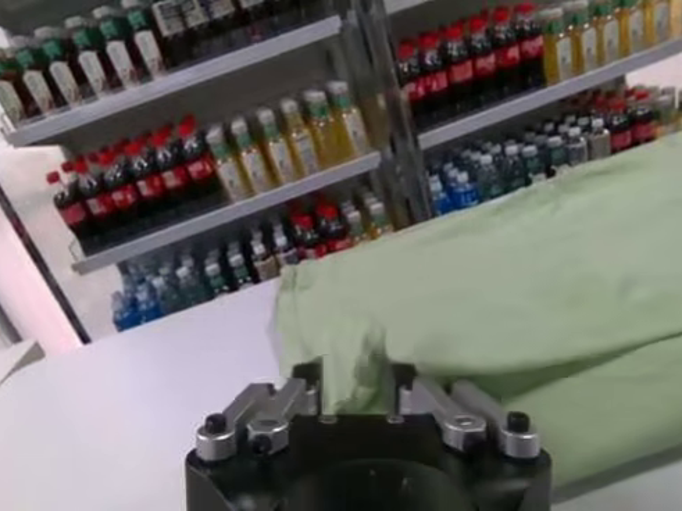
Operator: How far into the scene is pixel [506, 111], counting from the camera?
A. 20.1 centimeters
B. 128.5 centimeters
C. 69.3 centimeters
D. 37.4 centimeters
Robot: B
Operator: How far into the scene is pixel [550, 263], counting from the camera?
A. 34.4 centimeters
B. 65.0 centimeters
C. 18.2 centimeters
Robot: A
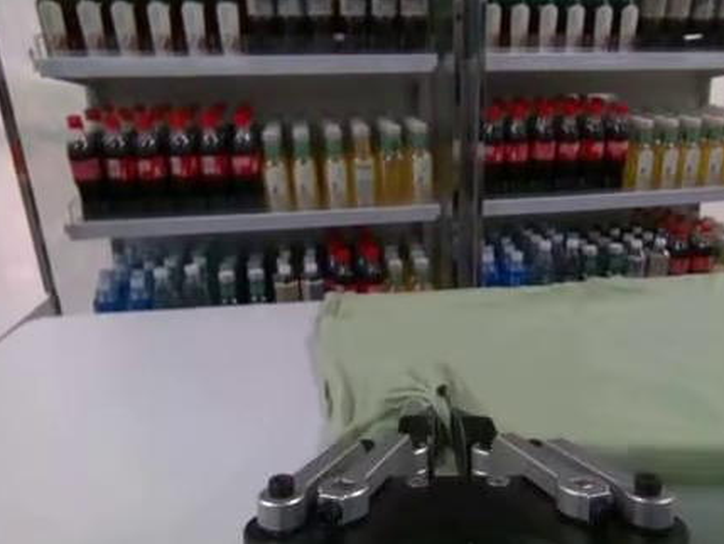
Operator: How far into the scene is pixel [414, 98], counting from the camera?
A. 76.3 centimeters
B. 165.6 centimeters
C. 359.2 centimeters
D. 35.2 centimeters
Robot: B
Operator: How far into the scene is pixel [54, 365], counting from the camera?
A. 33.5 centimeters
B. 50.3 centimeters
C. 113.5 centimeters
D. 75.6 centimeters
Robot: B
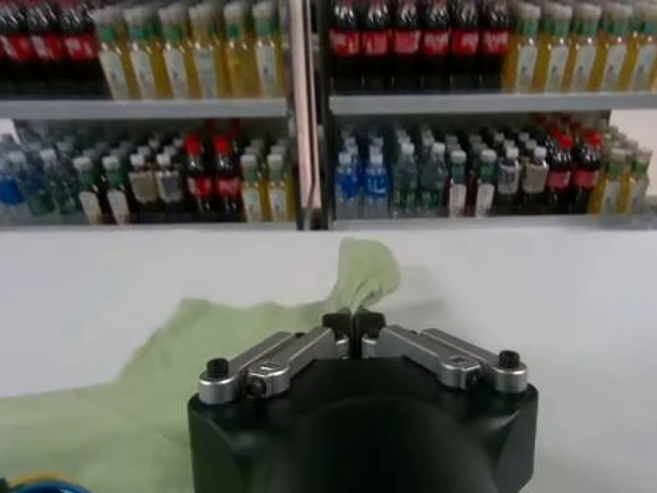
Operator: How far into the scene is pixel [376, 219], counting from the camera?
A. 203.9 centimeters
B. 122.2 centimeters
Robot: B
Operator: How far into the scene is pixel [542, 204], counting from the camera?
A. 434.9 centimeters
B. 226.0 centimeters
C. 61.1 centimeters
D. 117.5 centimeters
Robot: D
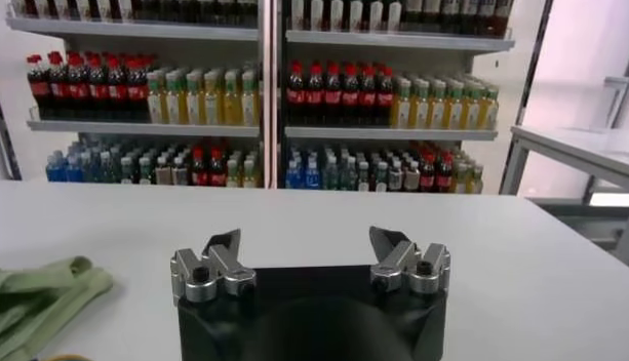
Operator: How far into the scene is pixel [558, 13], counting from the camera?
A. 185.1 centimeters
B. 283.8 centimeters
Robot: A
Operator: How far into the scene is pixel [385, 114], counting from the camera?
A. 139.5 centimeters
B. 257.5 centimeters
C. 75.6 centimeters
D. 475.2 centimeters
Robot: A
